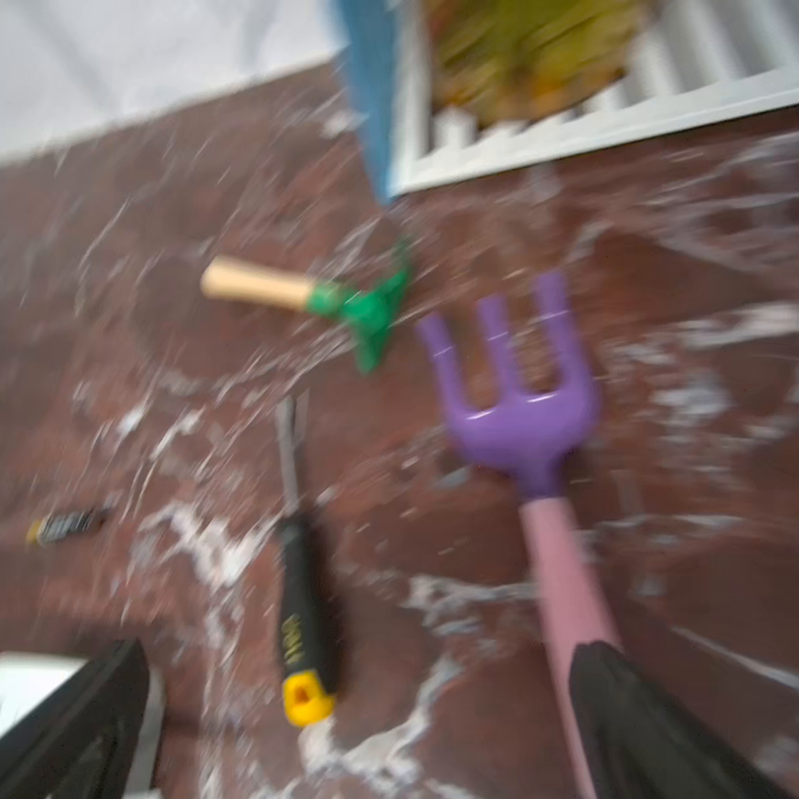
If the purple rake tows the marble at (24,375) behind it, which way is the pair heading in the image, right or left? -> right
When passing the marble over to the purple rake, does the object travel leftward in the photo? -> no
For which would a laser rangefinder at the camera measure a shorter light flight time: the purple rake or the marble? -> the purple rake
